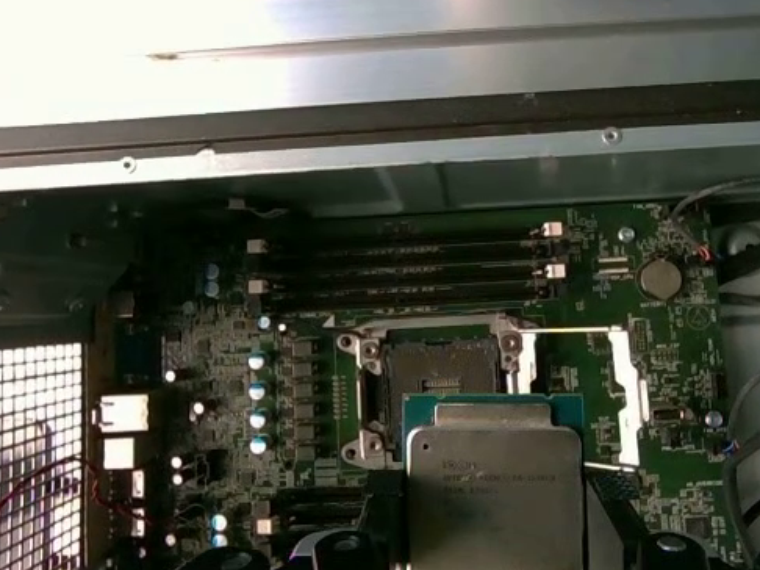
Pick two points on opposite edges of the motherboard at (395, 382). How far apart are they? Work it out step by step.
Actual size ≈ 28.6 cm
Endpoints: (161, 383), (724, 381)
Size in the image = sqrt((724 - 161)^2 + (383 - 381)^2) = 563 px
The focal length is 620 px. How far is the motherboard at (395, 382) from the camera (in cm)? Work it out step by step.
Distance = focal length * actual size / size in the image = 620 * 28.6 / 563 = 31.5 cm
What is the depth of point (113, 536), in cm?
29.2
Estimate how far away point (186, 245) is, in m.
0.32
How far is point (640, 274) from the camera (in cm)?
31.3
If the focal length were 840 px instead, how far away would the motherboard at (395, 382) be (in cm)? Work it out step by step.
Distance = focal length * actual size / size in the image = 840 * 28.6 / 563 = 42.7 cm
